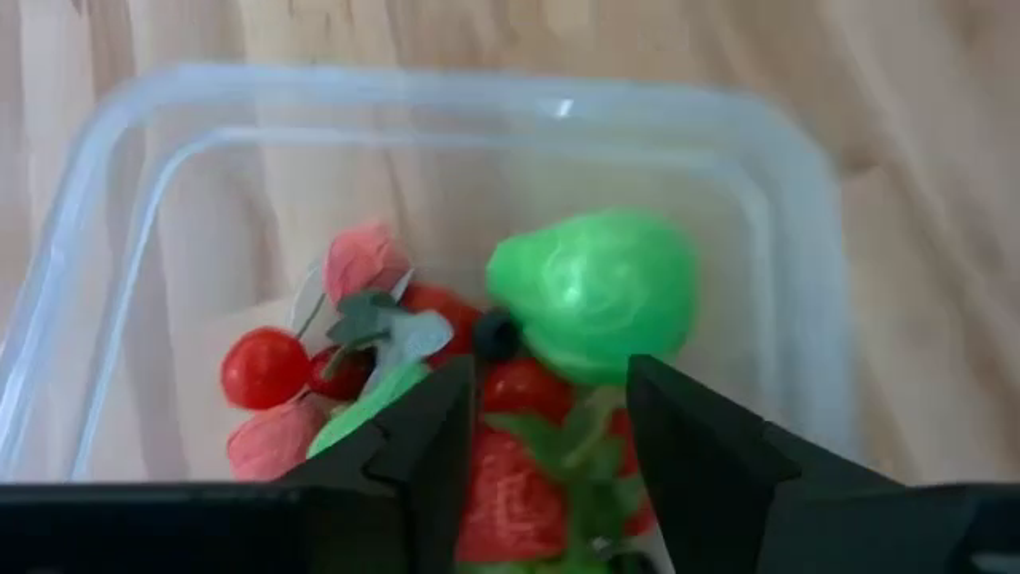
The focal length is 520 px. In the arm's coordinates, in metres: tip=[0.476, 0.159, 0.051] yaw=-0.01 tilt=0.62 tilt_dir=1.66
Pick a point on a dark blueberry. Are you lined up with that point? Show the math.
Dark blueberry: at (498, 332)
Spot straight below the gripper: (560, 390)
Offset right in the image ≈ -0.016 m
Offset up in the image ≈ 0.015 m
Image right, in the arm's axes = (cos(yaw), sin(yaw)) = (cos(-0.01), sin(-0.01)) = (1.000, -0.010)
Image up, in the arm's axes = (-sin(yaw), cos(yaw)) = (0.010, 1.000)
Move = offset right × image right + offset up × image up = -0.016 × (1.000, -0.010) + 0.015 × (0.010, 1.000) = (-0.016, 0.015) m
New position = tip + move = (0.476, 0.159) + (-0.016, 0.015) = (0.460, 0.174) m
Distance to move = √((-0.016)² + 0.015²) = 0.022 m
Lined up (within 0.02 m)? 0.022 ≥ 0.02, so no
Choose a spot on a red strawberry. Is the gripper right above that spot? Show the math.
Red strawberry: at (515, 512)
Spot straight below the gripper: (560, 390)
Offset right in the image ≈ -0.011 m
Offset up in the image ≈ -0.028 m
Image right, in the arm's axes = (cos(yaw), sin(yaw)) = (cos(-0.01), sin(-0.01)) = (1.000, -0.010)
Image up, in the arm's axes = (-sin(yaw), cos(yaw)) = (0.010, 1.000)
Move = offset right × image right + offset up × image up = -0.011 × (1.000, -0.010) + (-0.028) × (0.010, 1.000) = (-0.011, -0.028) m
New position = tip + move = (0.476, 0.159) + (-0.011, -0.028) = (0.465, 0.131) m
Distance to move = √((-0.011)² + (-0.028)²) = 0.030 m
Lined up (within 0.02 m)? 0.030 ≥ 0.02, so no
